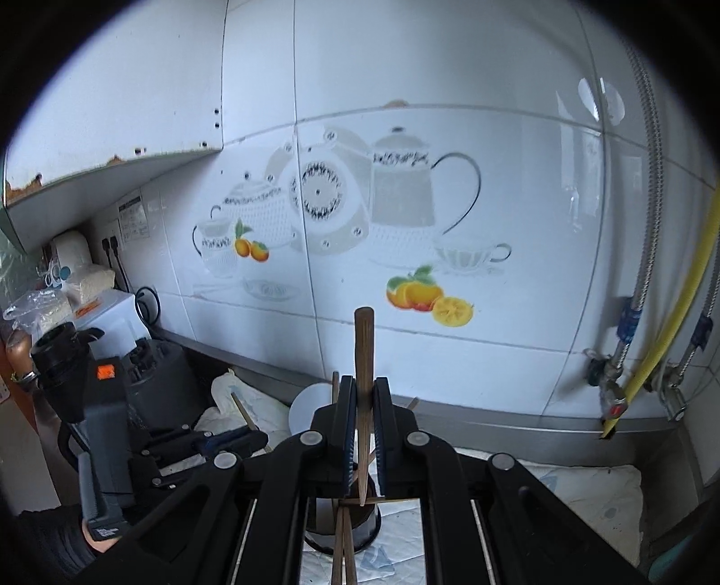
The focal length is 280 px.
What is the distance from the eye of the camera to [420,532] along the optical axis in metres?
0.279

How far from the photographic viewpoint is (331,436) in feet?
0.261

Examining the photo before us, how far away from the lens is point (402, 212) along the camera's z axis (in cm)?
26.9

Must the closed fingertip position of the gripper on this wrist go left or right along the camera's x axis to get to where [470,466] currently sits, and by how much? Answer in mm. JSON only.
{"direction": "right", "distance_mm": 30}

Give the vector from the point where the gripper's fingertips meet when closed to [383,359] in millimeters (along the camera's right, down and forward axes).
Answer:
(28, 29, 236)

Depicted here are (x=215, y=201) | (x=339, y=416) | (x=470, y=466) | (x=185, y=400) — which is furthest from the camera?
(x=185, y=400)

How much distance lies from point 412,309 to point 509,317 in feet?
0.369

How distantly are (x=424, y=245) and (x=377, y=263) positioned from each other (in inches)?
2.27

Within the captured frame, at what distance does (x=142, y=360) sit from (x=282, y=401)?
0.895ft

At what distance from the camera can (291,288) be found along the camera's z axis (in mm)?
366

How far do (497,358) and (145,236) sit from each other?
2.275 ft

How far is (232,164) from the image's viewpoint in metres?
0.307

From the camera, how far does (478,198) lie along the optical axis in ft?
0.770

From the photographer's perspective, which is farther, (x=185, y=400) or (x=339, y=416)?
(x=185, y=400)

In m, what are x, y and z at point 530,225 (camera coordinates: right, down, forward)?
(0.166, -0.083, 0.226)

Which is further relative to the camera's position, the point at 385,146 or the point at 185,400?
the point at 185,400

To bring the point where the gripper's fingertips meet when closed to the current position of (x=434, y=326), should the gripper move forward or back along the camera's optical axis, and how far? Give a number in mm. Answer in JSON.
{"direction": "forward", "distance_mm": 186}

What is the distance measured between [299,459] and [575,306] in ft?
1.013

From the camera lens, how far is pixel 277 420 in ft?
1.490

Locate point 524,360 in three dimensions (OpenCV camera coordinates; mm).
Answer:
(196, 60, 290)

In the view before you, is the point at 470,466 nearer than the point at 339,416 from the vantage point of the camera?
Yes

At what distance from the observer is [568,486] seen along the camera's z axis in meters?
0.264

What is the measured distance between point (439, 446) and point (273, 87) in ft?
1.234

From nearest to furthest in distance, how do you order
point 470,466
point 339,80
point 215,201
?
point 470,466 → point 339,80 → point 215,201

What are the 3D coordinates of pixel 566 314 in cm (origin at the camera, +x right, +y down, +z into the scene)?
(22.8, 0.5, 24.6)

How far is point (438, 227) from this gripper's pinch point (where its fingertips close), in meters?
0.195

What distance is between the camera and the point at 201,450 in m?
0.179
